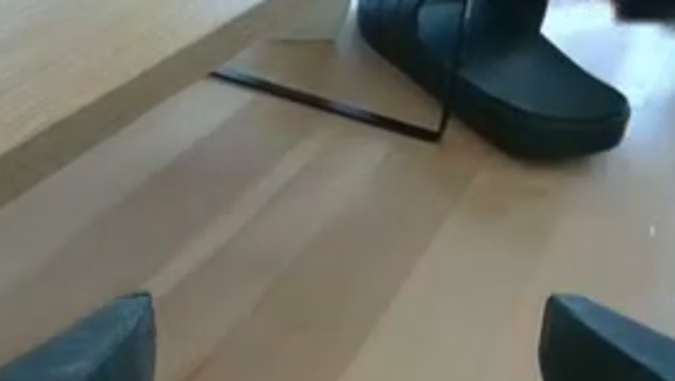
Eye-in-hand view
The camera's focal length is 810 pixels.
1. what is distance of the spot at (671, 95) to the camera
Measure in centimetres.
about 56.0 centimetres
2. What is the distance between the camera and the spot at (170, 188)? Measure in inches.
about 16.2 inches
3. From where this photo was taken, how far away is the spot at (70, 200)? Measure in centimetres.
about 39.0 centimetres
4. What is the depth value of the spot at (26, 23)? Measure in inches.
about 8.1 inches
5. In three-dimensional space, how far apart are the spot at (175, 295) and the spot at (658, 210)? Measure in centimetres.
about 25.3 centimetres
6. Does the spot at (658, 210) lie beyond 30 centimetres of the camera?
yes
